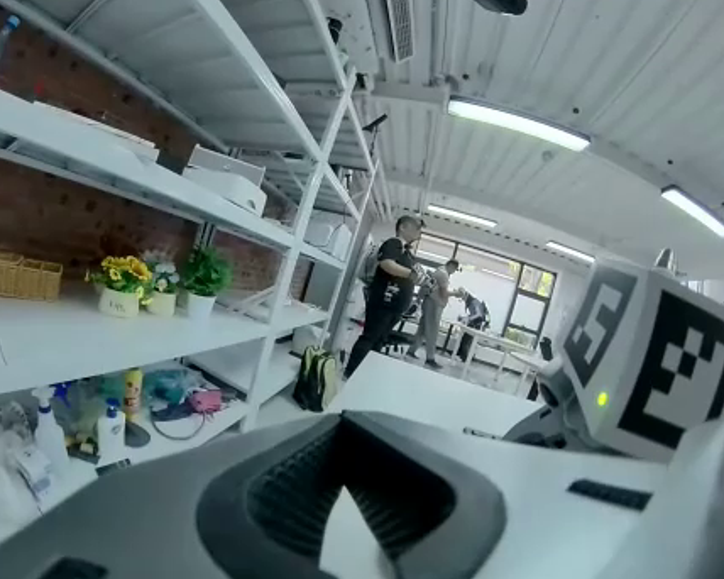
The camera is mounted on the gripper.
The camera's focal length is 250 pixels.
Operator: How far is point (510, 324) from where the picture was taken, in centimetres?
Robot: 523.1 cm
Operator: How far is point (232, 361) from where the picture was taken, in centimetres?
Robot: 150.7 cm
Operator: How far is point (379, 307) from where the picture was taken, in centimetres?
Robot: 252.0 cm
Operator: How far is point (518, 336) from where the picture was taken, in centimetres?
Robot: 512.8 cm
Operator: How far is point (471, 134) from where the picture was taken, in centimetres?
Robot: 256.9 cm
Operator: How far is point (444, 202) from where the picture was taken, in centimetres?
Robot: 457.1 cm
